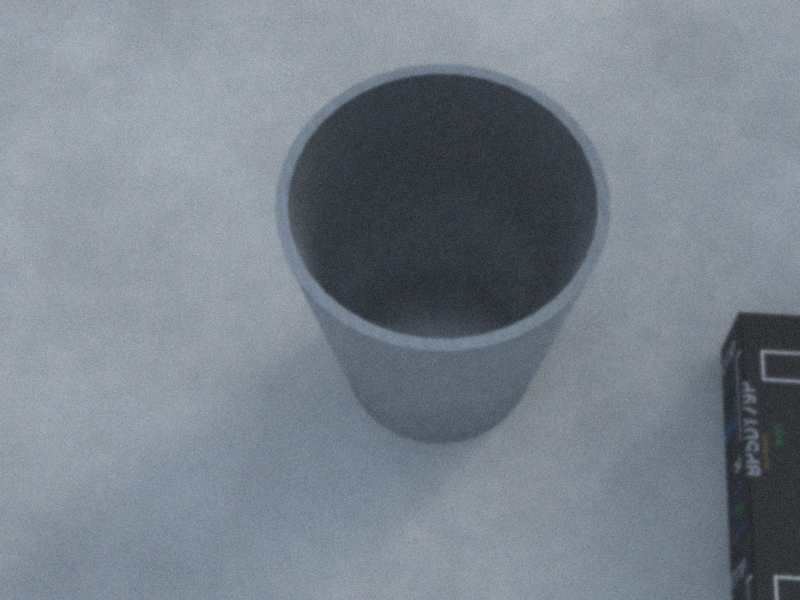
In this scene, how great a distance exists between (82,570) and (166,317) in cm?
8.0

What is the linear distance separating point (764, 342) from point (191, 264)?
0.173 meters

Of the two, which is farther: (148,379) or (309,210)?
(148,379)

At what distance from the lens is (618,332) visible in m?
0.392

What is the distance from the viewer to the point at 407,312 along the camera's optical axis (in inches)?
15.42

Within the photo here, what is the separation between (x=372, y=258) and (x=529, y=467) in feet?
0.247

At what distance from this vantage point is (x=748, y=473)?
1.128 feet

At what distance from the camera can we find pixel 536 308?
0.369m

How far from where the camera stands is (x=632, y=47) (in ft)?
1.446

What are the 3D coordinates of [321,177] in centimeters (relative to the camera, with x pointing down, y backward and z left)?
(-3.1, -33.2, 2.0)

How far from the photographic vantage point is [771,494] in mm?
341

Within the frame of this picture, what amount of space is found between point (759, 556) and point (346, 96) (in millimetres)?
157

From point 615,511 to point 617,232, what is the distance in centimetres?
9.1

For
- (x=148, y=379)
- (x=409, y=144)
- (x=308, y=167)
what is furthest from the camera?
(x=148, y=379)

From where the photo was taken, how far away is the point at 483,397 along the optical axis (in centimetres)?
33.6

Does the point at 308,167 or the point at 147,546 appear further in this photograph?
the point at 147,546

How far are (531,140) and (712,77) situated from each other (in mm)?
128

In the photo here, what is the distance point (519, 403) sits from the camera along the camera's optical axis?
0.382 metres

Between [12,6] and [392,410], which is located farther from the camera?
[12,6]

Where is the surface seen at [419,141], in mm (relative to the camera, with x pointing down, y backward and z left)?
(-42, -346, -5)

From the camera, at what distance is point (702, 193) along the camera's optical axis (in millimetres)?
414

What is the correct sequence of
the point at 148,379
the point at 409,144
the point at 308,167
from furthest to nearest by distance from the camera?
the point at 148,379 > the point at 409,144 > the point at 308,167

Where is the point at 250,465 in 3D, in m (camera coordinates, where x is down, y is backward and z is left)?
(0.048, -0.375, 0.043)
